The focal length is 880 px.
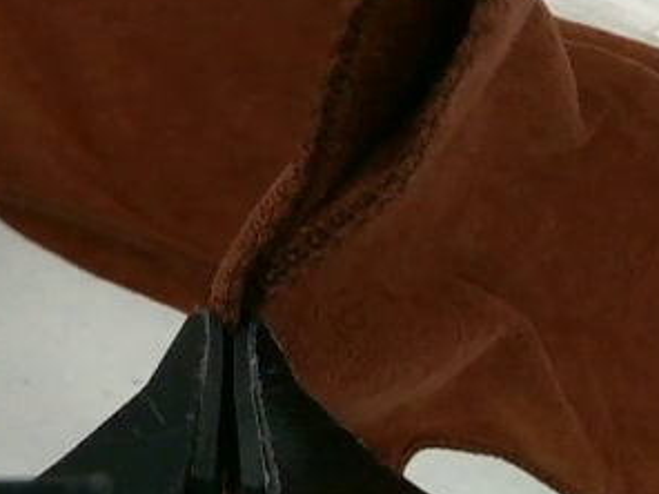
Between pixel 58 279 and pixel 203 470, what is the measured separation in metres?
0.294

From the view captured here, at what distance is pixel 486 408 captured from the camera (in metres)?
0.330

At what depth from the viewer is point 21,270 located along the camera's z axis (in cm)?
35.9

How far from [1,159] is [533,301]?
21.1cm

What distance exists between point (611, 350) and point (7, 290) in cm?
24.0

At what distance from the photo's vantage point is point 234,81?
1.063ft

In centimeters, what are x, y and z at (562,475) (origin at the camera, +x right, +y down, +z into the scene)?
(8.7, 8.6, 34.2)

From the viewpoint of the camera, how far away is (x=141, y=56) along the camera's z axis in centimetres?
32.4

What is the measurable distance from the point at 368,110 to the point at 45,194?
0.748 ft

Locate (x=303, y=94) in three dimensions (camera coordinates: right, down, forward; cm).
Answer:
(-1.0, -5.6, 32.3)

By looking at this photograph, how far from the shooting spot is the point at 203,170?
0.333 m

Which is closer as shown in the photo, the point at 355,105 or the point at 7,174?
the point at 355,105

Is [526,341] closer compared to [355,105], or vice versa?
[355,105]

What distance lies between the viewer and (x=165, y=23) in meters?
0.321

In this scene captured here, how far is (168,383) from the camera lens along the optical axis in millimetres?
107

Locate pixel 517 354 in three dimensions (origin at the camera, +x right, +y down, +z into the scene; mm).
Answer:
(68, 39, 329)

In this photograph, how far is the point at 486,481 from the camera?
358 millimetres

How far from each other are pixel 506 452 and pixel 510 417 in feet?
0.056

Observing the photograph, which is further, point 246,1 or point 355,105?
point 246,1

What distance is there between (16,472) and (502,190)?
245 millimetres

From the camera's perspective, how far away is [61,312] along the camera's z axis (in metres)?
0.362
